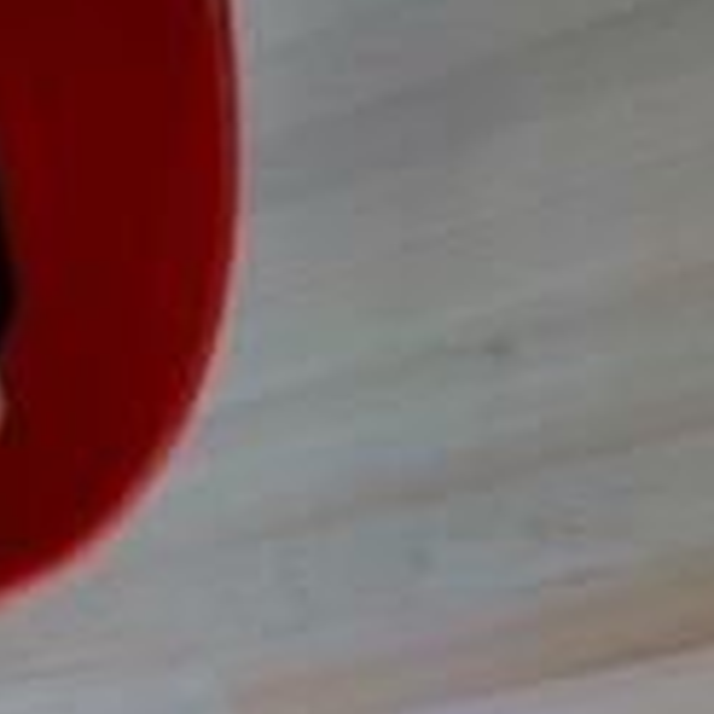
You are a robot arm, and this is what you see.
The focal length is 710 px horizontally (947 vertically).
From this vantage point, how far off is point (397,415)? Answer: 16.6 centimetres
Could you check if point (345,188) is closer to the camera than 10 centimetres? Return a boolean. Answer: false
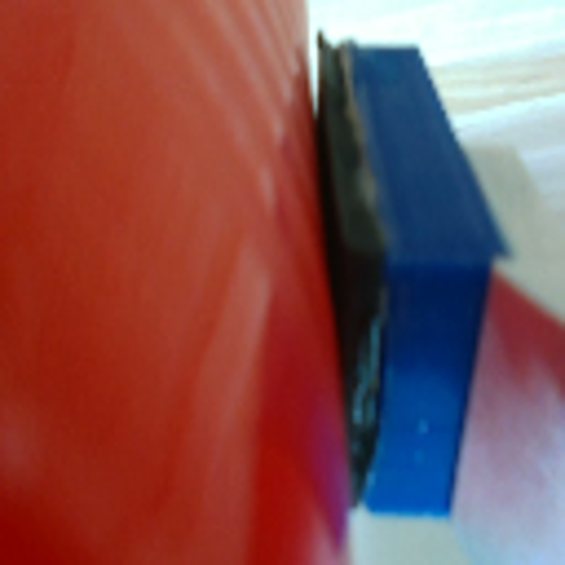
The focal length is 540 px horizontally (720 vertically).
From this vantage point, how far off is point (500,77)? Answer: 38.7 centimetres
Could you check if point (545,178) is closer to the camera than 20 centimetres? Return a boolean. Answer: false
